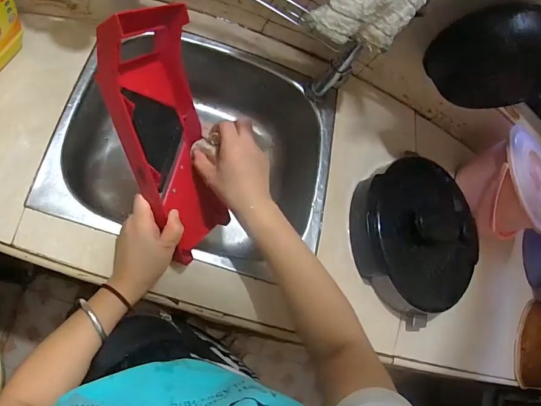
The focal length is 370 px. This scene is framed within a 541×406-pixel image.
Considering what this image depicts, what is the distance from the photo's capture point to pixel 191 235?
1.535ft

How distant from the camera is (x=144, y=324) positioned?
0.377 m

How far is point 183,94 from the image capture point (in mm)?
450

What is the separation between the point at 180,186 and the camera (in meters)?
0.465

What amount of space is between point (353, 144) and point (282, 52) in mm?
200

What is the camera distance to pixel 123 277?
0.387 meters

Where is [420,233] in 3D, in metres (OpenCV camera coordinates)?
(0.250, 0.042, 0.573)

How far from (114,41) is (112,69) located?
0.032 meters

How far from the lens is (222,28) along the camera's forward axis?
590mm

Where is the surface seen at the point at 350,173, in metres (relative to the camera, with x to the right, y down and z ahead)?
(0.137, -0.049, 0.618)

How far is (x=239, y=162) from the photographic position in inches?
17.03

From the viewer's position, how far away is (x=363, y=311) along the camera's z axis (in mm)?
574

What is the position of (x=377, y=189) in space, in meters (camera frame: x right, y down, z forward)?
(0.173, -0.024, 0.576)

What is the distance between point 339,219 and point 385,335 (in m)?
0.205

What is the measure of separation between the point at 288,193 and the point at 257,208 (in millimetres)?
240

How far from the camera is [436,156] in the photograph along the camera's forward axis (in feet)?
2.298
